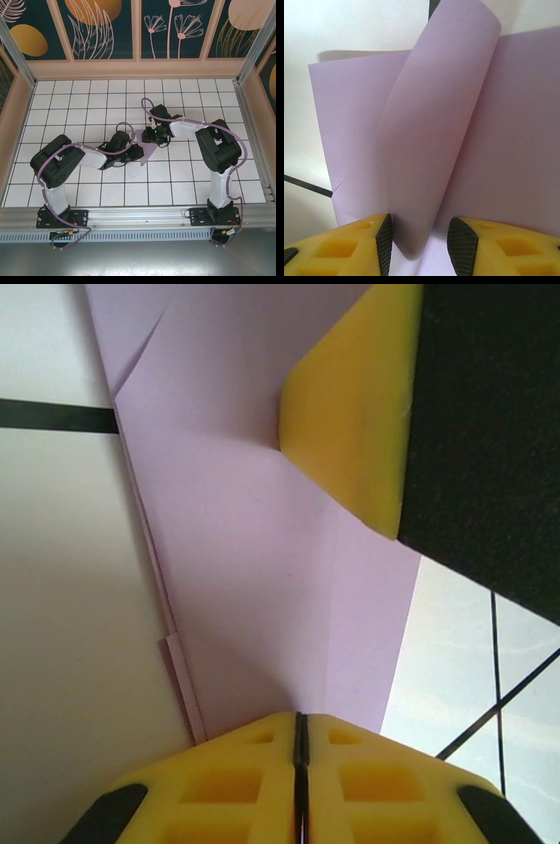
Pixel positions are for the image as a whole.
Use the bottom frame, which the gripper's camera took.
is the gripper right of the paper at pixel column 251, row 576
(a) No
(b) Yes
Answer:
b
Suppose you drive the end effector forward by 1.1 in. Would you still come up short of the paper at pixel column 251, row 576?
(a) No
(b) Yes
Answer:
a
